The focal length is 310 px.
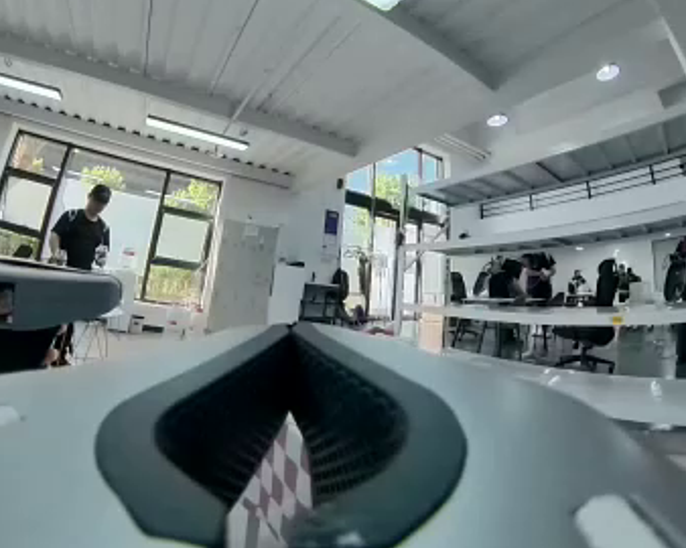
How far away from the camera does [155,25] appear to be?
147.3 centimetres

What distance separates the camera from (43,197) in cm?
314.5

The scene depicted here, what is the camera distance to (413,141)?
2.909m

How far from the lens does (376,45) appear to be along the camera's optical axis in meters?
1.827

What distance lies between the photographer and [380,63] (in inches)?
80.10

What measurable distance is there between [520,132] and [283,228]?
17.747 ft

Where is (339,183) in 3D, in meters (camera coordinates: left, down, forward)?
(0.032, -1.687, 5.650)

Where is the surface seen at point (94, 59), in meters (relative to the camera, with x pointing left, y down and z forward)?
(2.308, -1.844, 1.769)

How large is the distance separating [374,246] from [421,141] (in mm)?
3612

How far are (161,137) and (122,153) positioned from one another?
26.79 inches

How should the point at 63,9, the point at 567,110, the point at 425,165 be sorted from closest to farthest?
the point at 63,9, the point at 567,110, the point at 425,165

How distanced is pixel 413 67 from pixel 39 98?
459.7 centimetres

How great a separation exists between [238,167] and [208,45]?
2.734m

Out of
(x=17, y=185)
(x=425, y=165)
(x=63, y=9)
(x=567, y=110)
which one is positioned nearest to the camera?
(x=63, y=9)

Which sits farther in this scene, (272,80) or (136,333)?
(136,333)

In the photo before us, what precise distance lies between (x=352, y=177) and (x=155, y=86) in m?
4.314

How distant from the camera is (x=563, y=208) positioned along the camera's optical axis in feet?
19.624

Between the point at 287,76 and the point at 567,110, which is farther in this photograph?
the point at 567,110

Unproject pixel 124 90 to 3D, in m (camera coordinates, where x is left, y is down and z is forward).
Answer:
(2.041, -1.608, 2.036)

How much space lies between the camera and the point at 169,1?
4.148ft

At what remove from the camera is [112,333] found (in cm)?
337.2

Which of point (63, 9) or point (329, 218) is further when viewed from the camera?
point (329, 218)

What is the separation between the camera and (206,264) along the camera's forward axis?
180.56 inches
